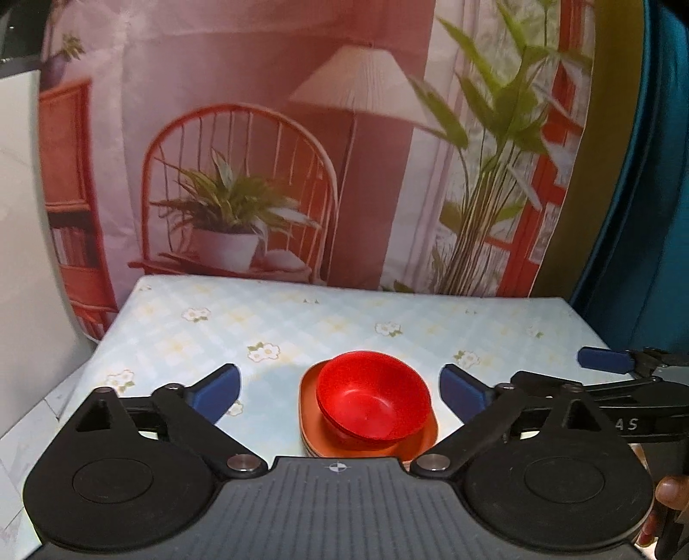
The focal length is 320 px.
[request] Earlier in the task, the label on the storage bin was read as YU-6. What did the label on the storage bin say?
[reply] The label on the storage bin said YU-6.
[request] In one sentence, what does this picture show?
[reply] It shows a gripper facing a red bowl resting on an orange dish on a cloth-covered table, with a printed room scene behind it.
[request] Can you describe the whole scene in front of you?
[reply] A table covered with a pale floral cloth stands in front of a printed backdrop showing a chair, a lamp and leafy plants. A red bowl sits on an orange dish near the front of the table, between the jaws of my gripper. On the right there is a teal curtain, and a hand is holding another dark gripper.
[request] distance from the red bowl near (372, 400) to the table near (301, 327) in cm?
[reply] 18.2 centimeters
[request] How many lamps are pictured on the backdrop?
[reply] There is one lamp on the backdrop.
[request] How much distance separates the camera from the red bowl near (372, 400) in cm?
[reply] 34.8 centimeters
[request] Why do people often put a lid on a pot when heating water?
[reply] A lid keeps the heat in, so the water boils sooner.
